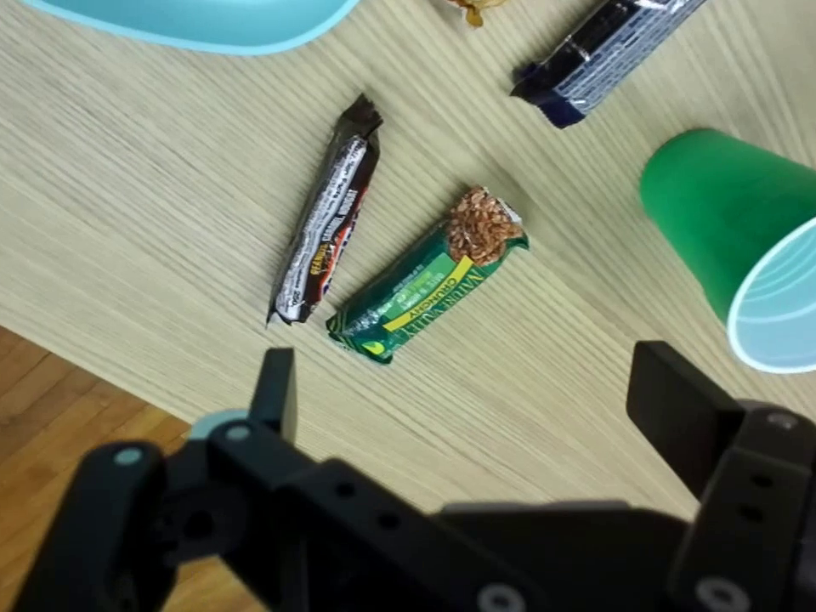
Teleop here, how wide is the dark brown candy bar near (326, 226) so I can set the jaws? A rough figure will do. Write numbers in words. Twenty-eight millimetres.
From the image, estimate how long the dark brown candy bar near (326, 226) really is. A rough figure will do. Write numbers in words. One hundred twenty-eight millimetres.
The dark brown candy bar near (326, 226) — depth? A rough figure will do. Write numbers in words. Three hundred twenty-four millimetres.
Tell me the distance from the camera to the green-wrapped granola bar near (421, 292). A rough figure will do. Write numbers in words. Three hundred fifty-seven millimetres.
